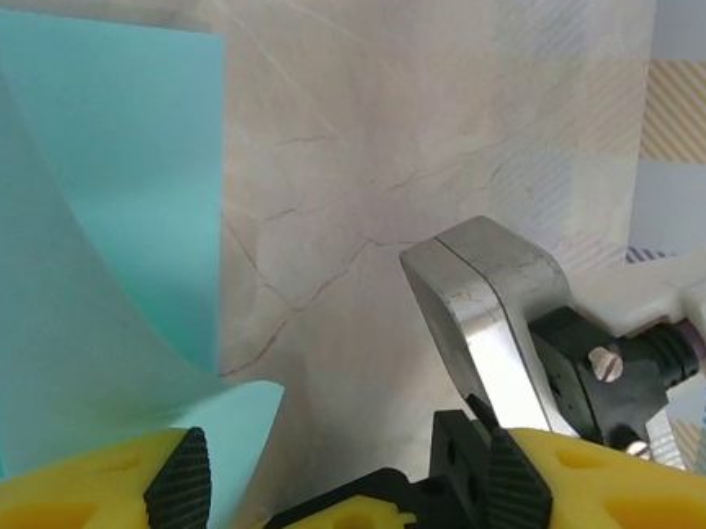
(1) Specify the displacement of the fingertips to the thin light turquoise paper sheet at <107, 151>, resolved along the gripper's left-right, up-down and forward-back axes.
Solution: 41 mm to the left / 34 mm up / 36 mm forward
